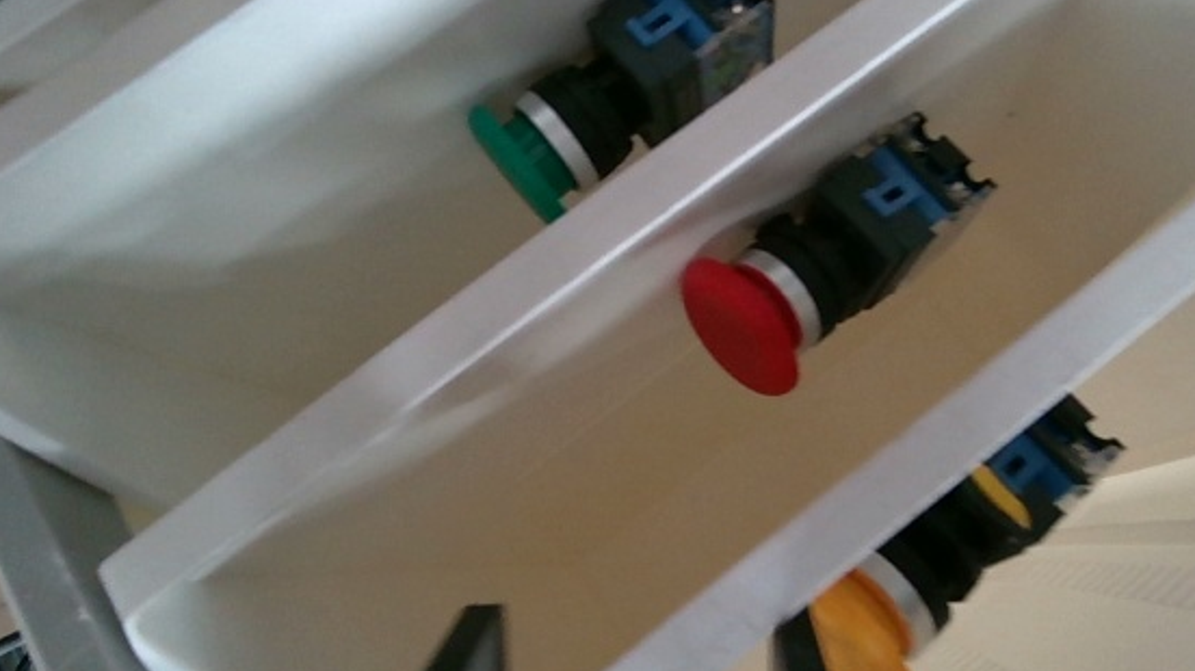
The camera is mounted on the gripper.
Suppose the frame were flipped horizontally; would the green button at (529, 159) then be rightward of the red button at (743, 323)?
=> Yes
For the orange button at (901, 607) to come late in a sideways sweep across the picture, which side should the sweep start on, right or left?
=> Left
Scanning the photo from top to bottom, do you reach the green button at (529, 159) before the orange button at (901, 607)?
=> Yes
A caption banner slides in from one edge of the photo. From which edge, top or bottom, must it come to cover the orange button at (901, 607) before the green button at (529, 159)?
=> Bottom
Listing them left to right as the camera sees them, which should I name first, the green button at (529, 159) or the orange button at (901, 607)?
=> The green button
